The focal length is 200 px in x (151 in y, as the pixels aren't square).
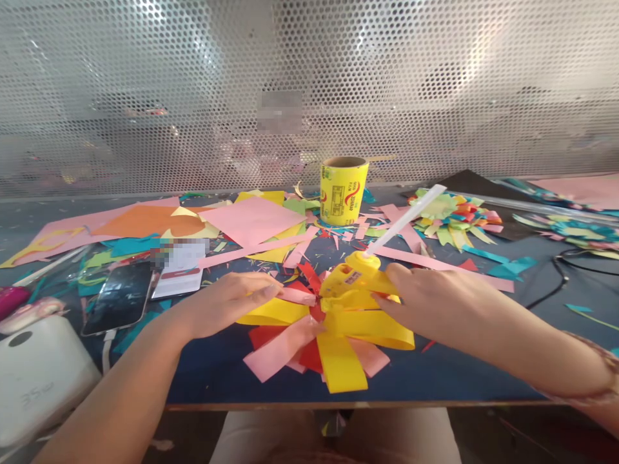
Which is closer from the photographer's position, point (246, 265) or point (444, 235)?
point (246, 265)

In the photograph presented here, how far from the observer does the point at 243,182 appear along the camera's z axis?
0.65 meters

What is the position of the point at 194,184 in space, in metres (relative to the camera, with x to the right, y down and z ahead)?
(-0.381, -0.209, 0.634)

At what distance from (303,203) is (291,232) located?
0.458 feet

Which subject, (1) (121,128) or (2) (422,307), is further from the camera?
(1) (121,128)

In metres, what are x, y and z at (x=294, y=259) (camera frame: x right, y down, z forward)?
(-0.027, 0.065, 0.364)

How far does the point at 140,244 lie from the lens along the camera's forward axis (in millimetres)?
395

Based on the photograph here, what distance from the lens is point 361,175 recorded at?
36.9 cm

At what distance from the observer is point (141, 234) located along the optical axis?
42.6cm

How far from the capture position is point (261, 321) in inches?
8.98

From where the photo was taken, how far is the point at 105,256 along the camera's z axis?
36.7 centimetres

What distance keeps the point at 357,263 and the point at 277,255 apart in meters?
0.20

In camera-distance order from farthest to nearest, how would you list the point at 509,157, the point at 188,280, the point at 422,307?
the point at 509,157, the point at 188,280, the point at 422,307

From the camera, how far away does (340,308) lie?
269 millimetres

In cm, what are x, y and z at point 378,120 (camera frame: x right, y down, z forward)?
(22.4, -48.7, 68.3)

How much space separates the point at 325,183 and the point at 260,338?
0.34m

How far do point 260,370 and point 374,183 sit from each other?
645 mm

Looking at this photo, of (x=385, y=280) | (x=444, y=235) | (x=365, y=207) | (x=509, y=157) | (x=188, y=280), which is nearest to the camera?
(x=385, y=280)

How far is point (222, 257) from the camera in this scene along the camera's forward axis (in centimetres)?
35.9

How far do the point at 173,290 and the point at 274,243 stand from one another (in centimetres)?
19.7

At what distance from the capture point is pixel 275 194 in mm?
575

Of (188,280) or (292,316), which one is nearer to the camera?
(292,316)

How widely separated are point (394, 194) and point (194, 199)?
58.4 cm
